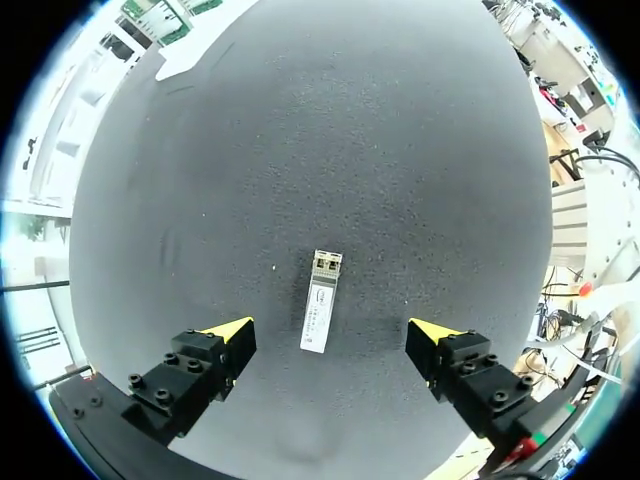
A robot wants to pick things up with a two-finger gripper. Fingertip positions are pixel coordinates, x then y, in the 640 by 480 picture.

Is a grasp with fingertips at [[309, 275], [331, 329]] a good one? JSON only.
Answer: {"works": false, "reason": "too_narrow"}

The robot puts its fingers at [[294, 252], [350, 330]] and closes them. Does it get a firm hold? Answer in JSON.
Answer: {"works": false, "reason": "slips"}

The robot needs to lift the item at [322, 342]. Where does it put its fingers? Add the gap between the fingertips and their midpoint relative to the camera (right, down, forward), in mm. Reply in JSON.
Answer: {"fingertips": [[266, 305], [376, 295]], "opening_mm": 60, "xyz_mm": [-5, 31, 109]}

